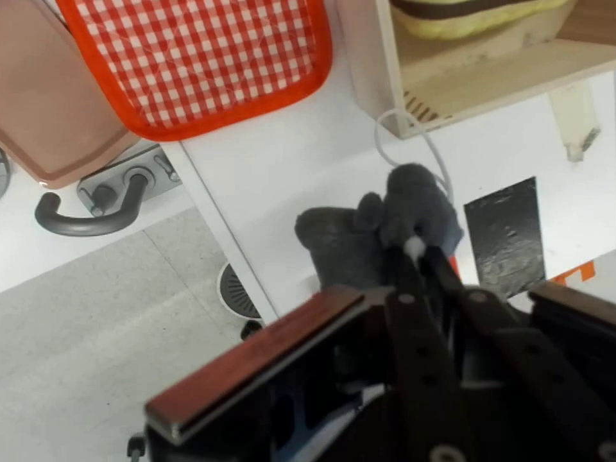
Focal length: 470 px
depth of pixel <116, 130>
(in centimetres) about 58.9cm
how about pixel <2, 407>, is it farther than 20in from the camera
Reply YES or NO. YES
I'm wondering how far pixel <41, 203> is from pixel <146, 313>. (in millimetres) about 815mm
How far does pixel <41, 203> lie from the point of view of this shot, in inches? about 19.8in
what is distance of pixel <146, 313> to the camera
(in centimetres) about 126.7cm
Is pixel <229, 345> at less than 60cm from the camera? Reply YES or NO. NO
